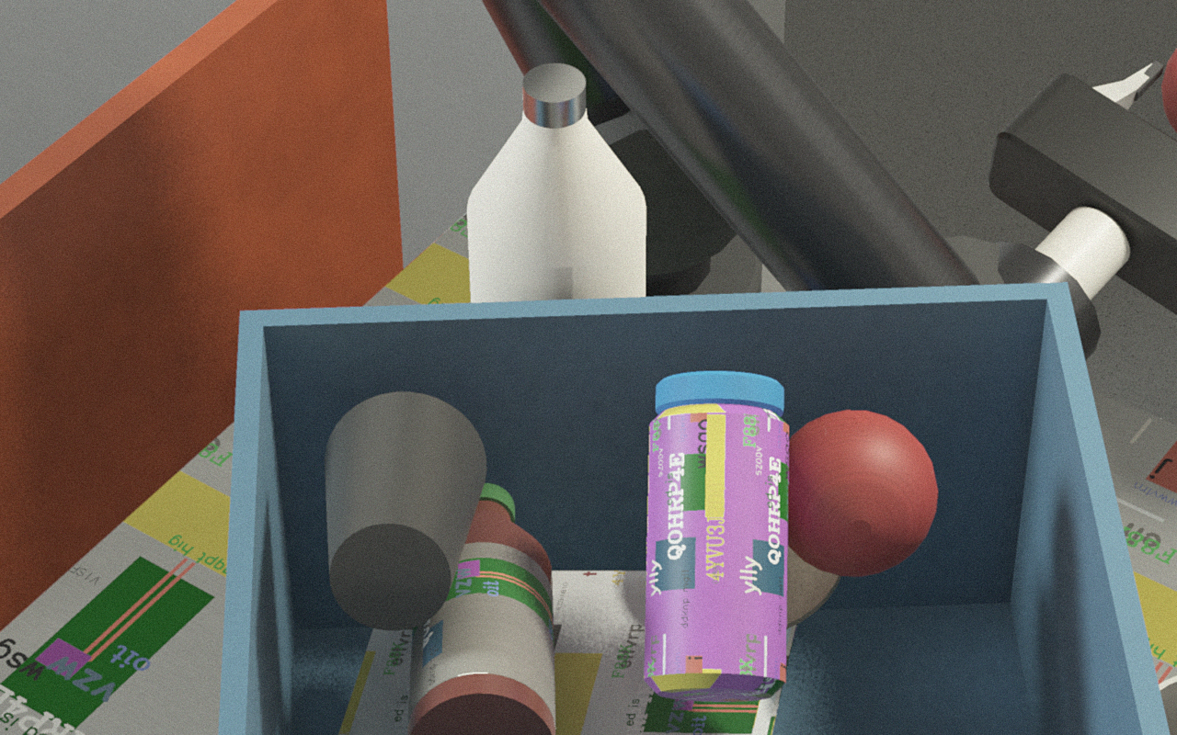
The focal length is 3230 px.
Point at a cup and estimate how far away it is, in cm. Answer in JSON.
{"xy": [399, 506], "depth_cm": 142.3}
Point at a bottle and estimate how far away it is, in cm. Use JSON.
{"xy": [488, 636], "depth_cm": 145.1}
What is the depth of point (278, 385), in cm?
157.1
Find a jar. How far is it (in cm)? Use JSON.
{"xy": [717, 538], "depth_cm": 143.6}
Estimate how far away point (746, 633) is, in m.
1.429
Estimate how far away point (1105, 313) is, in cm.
321.0
